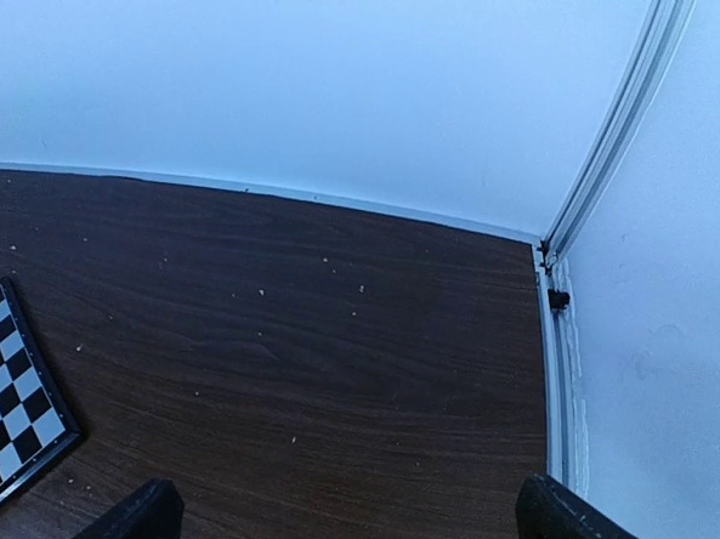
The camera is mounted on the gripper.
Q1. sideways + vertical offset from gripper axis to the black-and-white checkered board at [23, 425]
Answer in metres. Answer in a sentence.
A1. Aligning the claw with the black-and-white checkered board at [23, 425] in the end effector's frame takes 0.332 m left and 0.171 m down.

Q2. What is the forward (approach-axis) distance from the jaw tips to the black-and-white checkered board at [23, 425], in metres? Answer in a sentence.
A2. The fingertips would come level with the black-and-white checkered board at [23, 425] after a forward move of 0.173 m.

